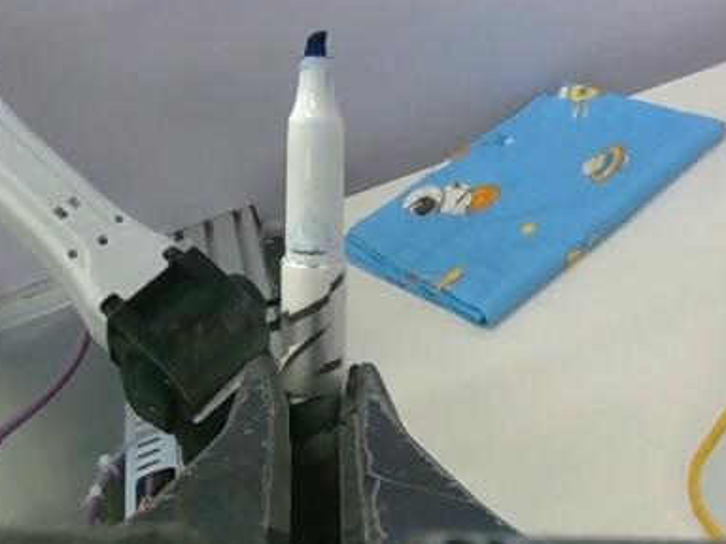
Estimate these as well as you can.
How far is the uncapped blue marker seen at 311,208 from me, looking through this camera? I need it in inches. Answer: 4.6 inches
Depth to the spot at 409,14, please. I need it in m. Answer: 0.736 meters
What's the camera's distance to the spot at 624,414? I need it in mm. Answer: 489 millimeters
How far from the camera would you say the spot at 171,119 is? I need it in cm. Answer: 74.1 centimeters
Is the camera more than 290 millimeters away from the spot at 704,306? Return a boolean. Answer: true
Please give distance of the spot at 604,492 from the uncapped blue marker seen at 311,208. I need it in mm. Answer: 386 millimeters
